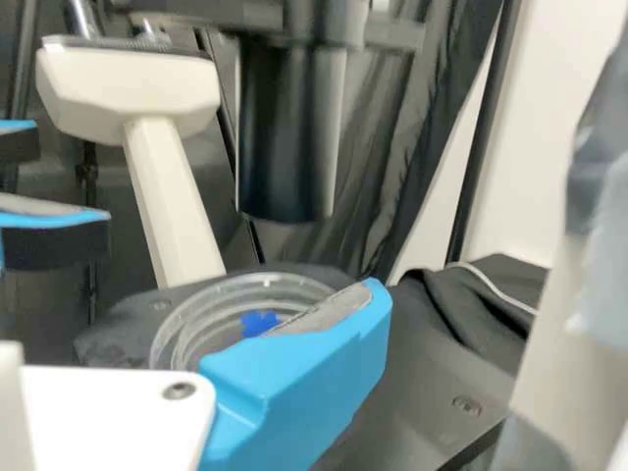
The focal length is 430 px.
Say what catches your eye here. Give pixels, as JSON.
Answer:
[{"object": "petri dish", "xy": [212, 305]}]

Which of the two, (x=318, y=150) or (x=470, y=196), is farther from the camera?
(x=470, y=196)

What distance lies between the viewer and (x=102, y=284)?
35.40 inches

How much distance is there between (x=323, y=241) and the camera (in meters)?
1.18

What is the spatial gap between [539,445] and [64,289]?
961 millimetres

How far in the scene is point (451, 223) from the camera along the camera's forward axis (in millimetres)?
1078

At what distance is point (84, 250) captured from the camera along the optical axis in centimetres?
22.1

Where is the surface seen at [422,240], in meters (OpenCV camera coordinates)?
(0.285, 0.016, 1.168)

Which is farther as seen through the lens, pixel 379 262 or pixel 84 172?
pixel 379 262

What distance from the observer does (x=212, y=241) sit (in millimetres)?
333

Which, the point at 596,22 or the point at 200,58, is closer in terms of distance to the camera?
the point at 200,58

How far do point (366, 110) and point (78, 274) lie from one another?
0.73 m

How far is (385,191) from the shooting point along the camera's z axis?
1213 mm

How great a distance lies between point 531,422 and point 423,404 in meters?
0.11

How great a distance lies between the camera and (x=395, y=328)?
0.855 ft

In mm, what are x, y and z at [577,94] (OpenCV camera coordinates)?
(483, -262, 807)

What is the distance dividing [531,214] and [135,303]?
2.807 feet

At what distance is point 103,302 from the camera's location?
923 millimetres
